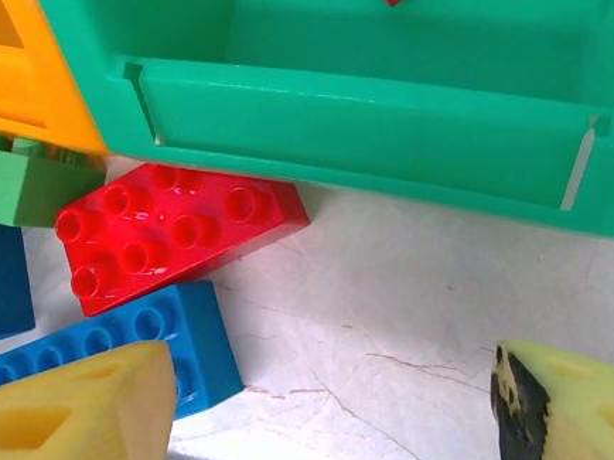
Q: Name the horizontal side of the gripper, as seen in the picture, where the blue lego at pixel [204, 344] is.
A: Left.
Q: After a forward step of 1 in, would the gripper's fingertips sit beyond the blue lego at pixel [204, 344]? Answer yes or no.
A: No.
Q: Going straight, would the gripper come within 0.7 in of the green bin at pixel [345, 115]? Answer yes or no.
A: No.
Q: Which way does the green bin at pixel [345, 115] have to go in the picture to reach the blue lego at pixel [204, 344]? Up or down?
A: Down.
